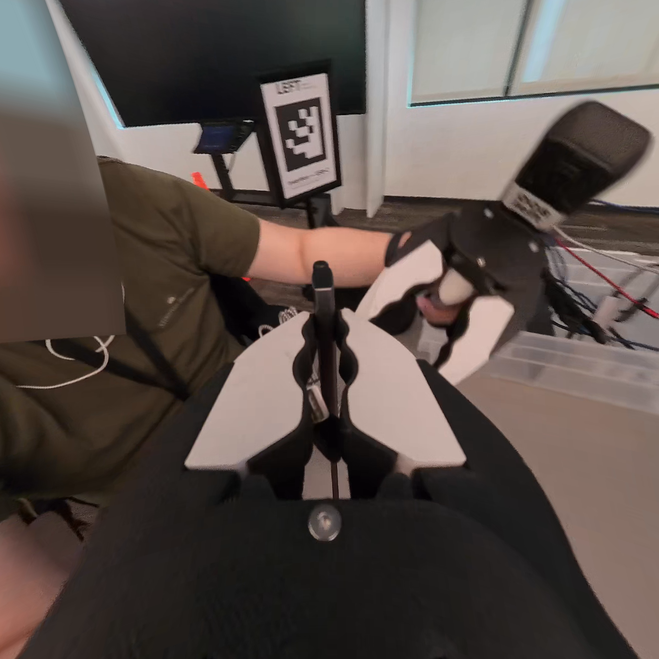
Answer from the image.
Seen from the camera, of the spot at (164,440) and the spot at (315,74) the further one is the spot at (315,74).
The spot at (632,425) and the spot at (638,83) sit about 110.2 inches from each other.
Looking through the camera, the spot at (337,455) is about 6.1 inches away.
The estimated distance from the spot at (547,201) to the spot at (337,455) is 8.0 inches.
Seen from the camera, of the spot at (638,83) and the spot at (632,425) the further one is the spot at (638,83).
The depth of the spot at (547,201) is 6.9 inches.
The real-world distance between the spot at (315,74) and the spot at (164,440) is approximately 37.2 inches.
The camera is separated from the spot at (565,310) by 13.0 inches.
